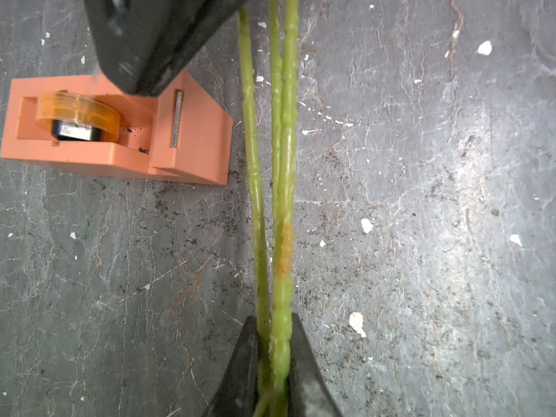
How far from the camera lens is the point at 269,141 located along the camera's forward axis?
152 millimetres

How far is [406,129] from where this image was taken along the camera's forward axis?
0.443 feet

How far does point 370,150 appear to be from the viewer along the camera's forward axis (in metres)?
0.139

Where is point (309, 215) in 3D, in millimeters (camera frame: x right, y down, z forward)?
(19, 4, 145)

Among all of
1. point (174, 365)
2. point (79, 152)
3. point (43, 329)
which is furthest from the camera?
point (43, 329)

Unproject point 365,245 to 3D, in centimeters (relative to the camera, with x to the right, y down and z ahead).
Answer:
(5.0, 2.0, 13.7)

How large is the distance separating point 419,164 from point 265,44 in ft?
0.402

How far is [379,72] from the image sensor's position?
0.140 meters

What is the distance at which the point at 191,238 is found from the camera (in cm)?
16.1

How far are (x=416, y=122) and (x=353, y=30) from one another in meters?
0.067

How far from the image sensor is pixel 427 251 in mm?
130

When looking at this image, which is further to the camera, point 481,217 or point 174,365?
point 174,365

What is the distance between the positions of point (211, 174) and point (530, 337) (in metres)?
0.181

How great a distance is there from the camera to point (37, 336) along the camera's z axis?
18.5cm

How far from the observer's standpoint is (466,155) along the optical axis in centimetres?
12.8

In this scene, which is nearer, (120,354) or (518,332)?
(518,332)

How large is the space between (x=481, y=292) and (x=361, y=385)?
79 mm
